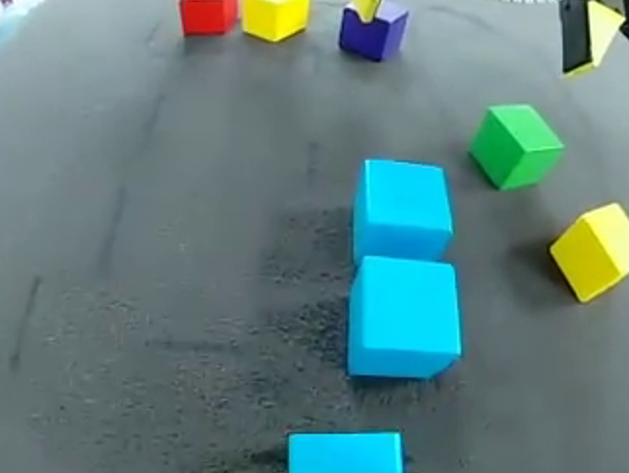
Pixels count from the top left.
**If you measured from the camera, would the point at (389, 376) or the purple cube at (376, 34) be closer?**
the point at (389, 376)

**How far do you reckon the point at (28, 333) is from the purple cube at (376, 34)?**
23.5 centimeters

**depth from camera for the point at (604, 106)**
26.0 centimeters

**Compared with the point at (28, 333), is the point at (333, 77) closer to the camera?**
no

**Between the point at (395, 174) and the point at (266, 458), which is further from where the shot was taken?**
the point at (395, 174)

